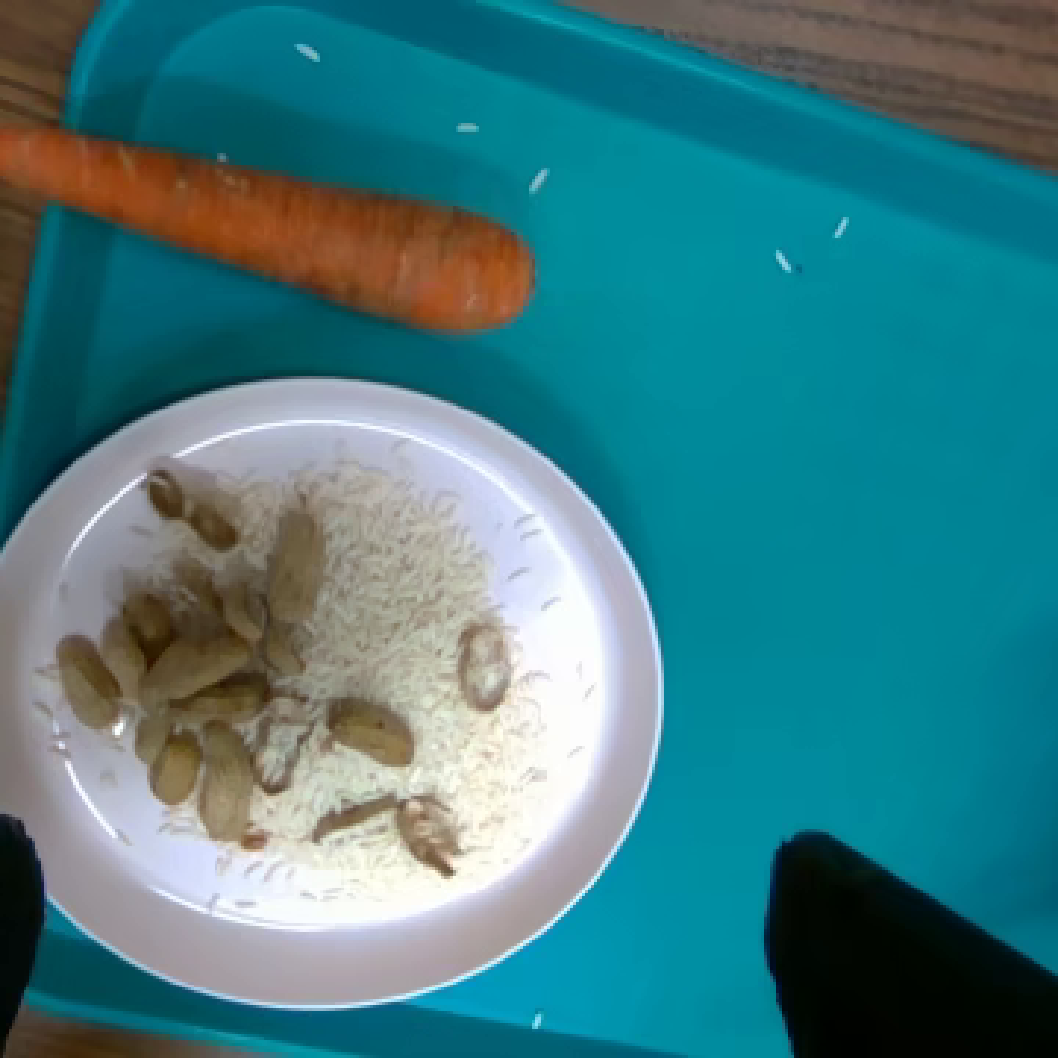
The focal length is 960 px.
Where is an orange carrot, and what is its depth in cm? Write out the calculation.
Pixel: (427, 265)
Edges: (10, 182), (532, 286)
Span in pixels = √((532 - 10)² + (286 - 182)²) = 532 px
True span ≈ 12.0 cm
Depth = focal length × true span / span in pixels = 960 × 12.0 / 532 = 21.7 cm
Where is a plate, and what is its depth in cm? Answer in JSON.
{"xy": [166, 897], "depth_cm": 28.6}
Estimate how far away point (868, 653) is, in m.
0.284
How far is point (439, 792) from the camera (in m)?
0.275
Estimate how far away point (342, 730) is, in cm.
25.1
